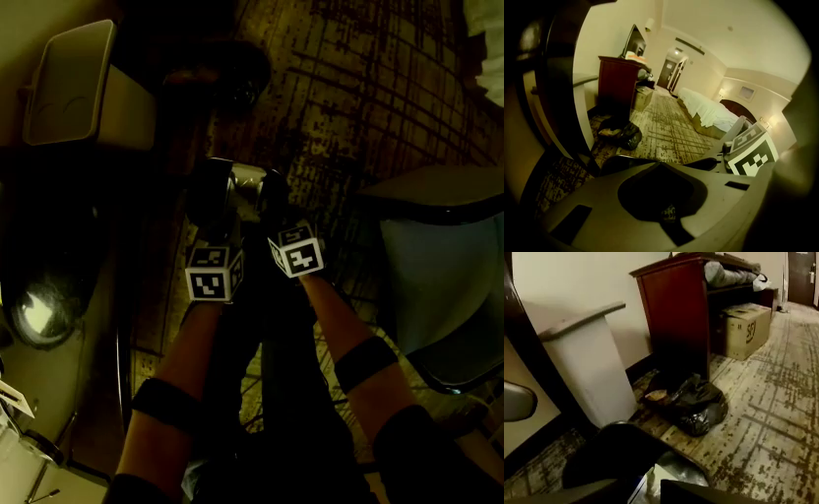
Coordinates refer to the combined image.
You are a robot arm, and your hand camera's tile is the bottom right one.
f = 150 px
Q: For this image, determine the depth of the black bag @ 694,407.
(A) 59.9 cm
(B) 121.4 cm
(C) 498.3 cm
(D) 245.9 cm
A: A
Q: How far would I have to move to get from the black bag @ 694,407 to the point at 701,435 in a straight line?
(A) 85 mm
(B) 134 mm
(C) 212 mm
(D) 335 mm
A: B
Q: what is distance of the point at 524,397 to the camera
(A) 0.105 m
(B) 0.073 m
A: B
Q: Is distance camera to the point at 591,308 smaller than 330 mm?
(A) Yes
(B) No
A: B
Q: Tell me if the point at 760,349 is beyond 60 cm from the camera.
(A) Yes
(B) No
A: A
